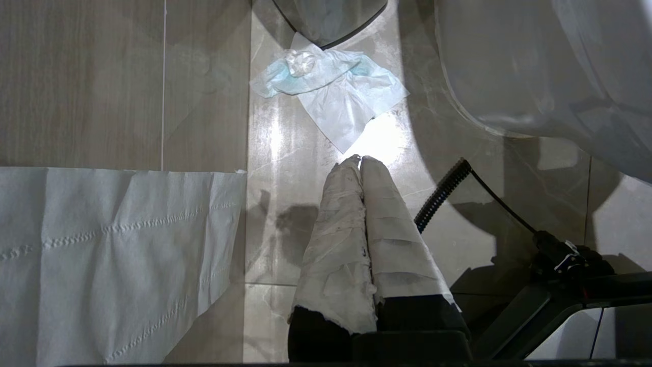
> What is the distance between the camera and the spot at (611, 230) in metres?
0.59 m, roughly.
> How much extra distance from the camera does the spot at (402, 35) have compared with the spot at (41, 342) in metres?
Roughly 0.50 m farther from the camera.
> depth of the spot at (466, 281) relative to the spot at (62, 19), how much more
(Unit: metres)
It's 0.39 m deeper.
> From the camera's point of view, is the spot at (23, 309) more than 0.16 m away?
No.
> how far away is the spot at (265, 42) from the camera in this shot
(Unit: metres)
It's about 0.60 m away.
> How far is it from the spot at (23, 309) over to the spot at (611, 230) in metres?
Estimated: 0.79 m.
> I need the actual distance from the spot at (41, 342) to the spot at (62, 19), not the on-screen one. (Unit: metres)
Somewhere around 0.21 m.
